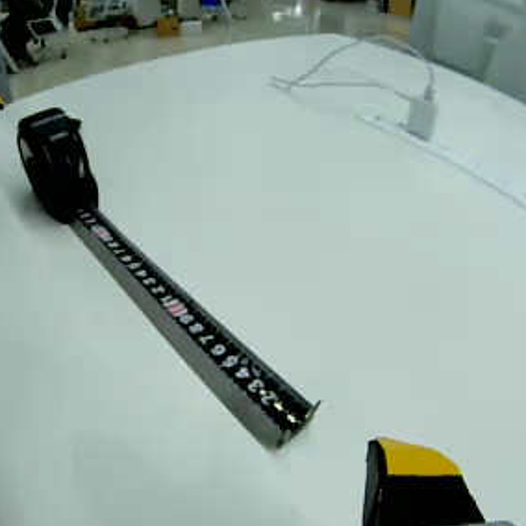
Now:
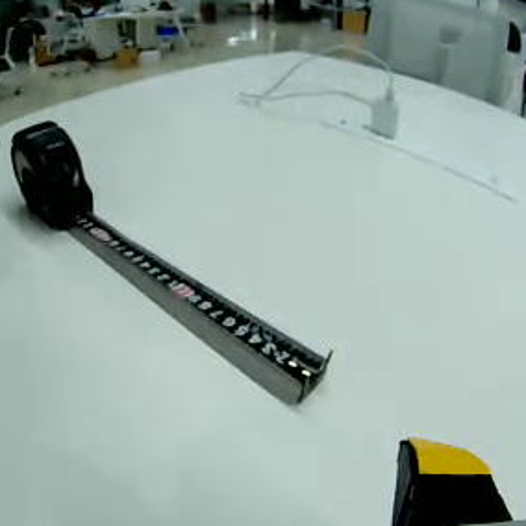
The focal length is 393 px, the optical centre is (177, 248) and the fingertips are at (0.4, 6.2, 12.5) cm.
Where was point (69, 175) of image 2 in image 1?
[72, 167]
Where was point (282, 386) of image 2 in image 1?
[264, 428]
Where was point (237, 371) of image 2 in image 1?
[221, 404]
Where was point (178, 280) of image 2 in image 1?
[173, 295]
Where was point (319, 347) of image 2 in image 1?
[306, 393]
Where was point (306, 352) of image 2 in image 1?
[294, 395]
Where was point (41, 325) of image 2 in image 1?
[31, 329]
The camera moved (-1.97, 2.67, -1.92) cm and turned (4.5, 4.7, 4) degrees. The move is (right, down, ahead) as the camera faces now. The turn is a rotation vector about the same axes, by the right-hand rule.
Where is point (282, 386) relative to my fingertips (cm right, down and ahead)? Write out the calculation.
Match in image 1: (264, 428)
Lens distortion: too large to triangulate
Depth ≈ 18.9 cm
Right of the camera ≈ 5.4 cm
Down from the camera ≈ 7.1 cm
From the fingertips = (right, down, depth) - fingertips = (5.4, 7.1, 18.9) - (0.4, 6.2, 12.5) = (5.0, 0.9, 6.4) cm
Between the fingers? no
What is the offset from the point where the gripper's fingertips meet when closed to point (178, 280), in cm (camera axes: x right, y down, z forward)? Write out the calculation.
Match in image 1: (173, 295)
Lens distortion: small
With the camera's turn undone = (173, 295) rotated by (-4.5, -4.7, -4) degrees = (145, 328)
Disparity in y = 328 - 280 = 48 px
Pixels from centre = 328 - 248 = 80 px
Depth = (focal length · move down - pixels from centre · move ahead) / disparity = (393 · 2.67 - 80 · (-1.92)) / 48 = (1049.31 - (-153.6)) / 48 = 1202.91 / 48 = 25.1 cm
Right of the camera = (x - centre x) · depth / focal length = (178 - 177) · 25.1 / 393 = 0.1 cm
Down from the camera = (y - centre y) · depth / focal length = (280 - 248) · 25.1 / 393 = 2.0 cm
From the fingertips = (right, down, depth) - fingertips = (0.1, 2.0, 25.1) - (0.4, 6.2, 12.5) = (-0.3, -4.2, 12.6) cm
Between the fingers? no
